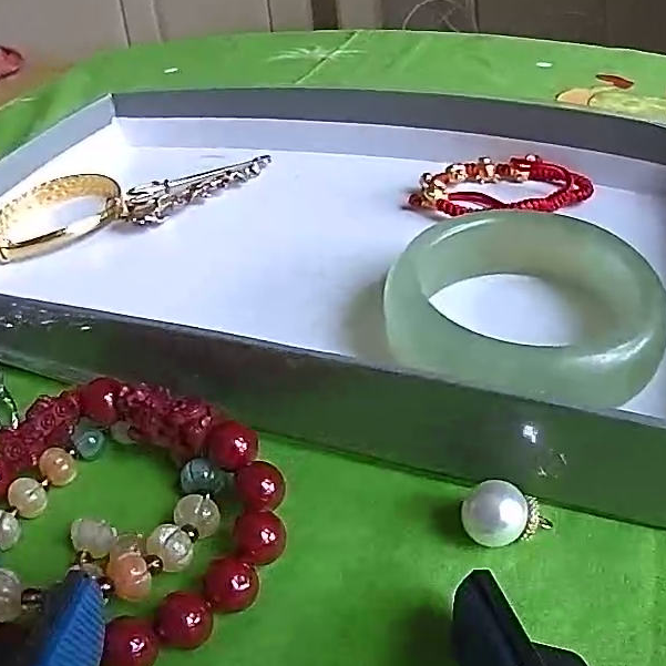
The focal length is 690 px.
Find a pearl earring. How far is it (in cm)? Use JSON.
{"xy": [498, 512], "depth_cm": 12.8}
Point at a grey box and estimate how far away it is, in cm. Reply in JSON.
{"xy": [381, 418], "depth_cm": 14.6}
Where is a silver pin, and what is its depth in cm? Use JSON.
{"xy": [198, 191], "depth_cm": 26.2}
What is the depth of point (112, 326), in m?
0.164
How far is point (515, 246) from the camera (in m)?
0.193
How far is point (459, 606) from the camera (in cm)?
11.1
